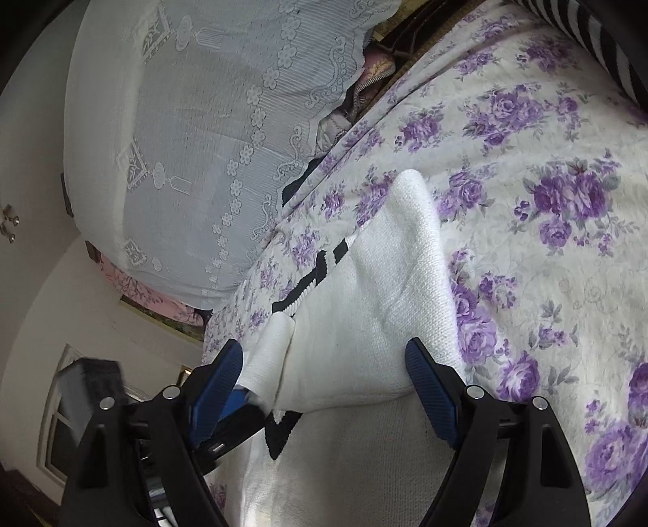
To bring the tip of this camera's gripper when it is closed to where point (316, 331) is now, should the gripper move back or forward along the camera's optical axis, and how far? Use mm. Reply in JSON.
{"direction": "forward", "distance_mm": 90}

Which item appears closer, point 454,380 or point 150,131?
point 454,380

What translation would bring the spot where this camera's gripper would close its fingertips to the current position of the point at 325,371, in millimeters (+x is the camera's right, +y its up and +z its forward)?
(-2, -34, 46)

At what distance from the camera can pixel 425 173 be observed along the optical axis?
0.18 meters

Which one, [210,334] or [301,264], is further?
[210,334]

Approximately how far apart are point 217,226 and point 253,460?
692mm

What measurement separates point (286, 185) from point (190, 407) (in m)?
0.62

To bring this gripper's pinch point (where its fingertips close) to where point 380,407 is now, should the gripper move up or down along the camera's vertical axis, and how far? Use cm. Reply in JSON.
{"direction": "down", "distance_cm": 3.3}

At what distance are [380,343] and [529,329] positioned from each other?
3.30 inches

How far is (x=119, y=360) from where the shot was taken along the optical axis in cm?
127.0

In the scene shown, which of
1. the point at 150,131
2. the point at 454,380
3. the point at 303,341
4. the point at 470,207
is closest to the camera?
the point at 454,380

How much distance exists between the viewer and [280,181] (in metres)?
0.61

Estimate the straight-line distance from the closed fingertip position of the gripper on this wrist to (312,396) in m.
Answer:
0.07

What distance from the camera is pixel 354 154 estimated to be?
0.957ft

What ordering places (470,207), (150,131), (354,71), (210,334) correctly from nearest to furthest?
(470,207)
(354,71)
(150,131)
(210,334)

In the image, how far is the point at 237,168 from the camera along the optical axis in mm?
585

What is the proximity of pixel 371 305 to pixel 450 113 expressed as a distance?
17.6cm

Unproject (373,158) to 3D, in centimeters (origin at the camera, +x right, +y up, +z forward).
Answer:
(5.2, 12.8, 25.0)

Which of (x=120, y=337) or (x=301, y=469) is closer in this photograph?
(x=301, y=469)

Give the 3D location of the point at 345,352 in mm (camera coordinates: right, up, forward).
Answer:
(13, -53, 165)

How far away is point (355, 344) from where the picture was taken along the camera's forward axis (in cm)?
16.0

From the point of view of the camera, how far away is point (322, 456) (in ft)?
0.43

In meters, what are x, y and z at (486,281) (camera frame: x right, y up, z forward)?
(0.078, -0.003, 0.103)

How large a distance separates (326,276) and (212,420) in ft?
0.67

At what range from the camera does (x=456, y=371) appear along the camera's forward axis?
0.08 meters

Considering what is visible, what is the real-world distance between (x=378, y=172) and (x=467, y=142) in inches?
4.26

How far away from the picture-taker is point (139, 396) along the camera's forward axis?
1.26 meters
